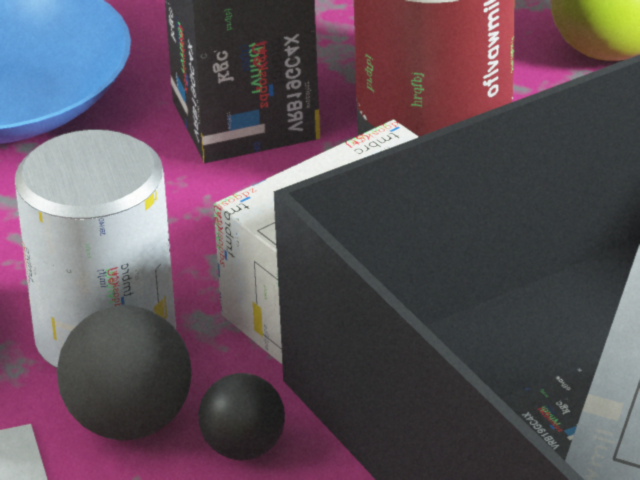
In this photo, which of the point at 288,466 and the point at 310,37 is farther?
the point at 310,37

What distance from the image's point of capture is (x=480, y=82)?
4.648 ft

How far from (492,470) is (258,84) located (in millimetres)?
387

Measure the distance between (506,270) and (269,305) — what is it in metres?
0.133

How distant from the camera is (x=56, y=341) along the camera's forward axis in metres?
1.329

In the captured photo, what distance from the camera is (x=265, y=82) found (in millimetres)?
1472

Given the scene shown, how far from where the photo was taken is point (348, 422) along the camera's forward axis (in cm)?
127.8

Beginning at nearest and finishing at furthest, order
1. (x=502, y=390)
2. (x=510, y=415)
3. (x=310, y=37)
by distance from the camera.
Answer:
(x=510, y=415) → (x=502, y=390) → (x=310, y=37)

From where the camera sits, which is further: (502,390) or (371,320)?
(502,390)

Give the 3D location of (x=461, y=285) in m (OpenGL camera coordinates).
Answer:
(0.074, -0.024, -1.361)

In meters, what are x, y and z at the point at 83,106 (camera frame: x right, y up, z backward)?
(-0.135, 0.076, -1.486)

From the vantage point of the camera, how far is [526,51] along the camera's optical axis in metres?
1.576

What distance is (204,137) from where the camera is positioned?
1480mm

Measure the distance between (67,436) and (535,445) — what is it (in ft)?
0.966

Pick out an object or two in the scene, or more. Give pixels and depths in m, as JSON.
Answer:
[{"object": "ball", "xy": [241, 416], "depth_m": 1.259}]

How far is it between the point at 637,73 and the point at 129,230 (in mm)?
278

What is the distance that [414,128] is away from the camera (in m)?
1.429

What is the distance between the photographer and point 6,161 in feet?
4.921
